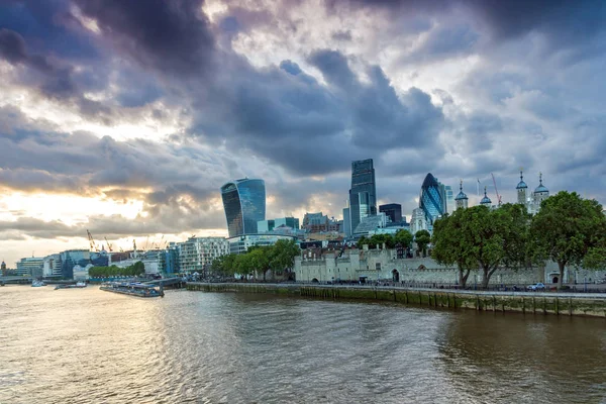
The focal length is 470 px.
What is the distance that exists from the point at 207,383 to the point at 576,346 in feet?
98.5

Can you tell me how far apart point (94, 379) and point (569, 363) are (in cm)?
3665

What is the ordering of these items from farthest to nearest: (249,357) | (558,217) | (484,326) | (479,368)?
(558,217), (484,326), (249,357), (479,368)

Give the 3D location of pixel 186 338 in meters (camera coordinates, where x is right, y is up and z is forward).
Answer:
(-13.45, -15.78, 54.56)

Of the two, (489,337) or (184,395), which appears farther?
(489,337)

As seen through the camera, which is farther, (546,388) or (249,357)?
(249,357)

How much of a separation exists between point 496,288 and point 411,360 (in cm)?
3818

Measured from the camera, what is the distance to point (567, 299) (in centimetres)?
5475

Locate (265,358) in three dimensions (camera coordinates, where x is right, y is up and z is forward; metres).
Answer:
(-3.35, -13.82, 41.91)

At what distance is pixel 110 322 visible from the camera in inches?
2933

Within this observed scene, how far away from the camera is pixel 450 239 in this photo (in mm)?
74000

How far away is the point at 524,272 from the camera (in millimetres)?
78688

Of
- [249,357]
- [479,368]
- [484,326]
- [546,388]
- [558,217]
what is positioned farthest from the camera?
[558,217]

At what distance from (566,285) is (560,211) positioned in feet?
46.1

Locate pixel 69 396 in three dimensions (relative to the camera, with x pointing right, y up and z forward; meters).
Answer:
(-16.77, -13.95, 33.94)

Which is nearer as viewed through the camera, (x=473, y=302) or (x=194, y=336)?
(x=194, y=336)

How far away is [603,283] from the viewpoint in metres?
68.1

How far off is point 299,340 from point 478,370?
19349 mm

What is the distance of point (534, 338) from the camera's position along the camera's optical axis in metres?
43.2

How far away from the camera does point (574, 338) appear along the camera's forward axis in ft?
138

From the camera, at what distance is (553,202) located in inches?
2559

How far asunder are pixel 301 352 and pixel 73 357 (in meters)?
23.5

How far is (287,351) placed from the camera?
43750 millimetres
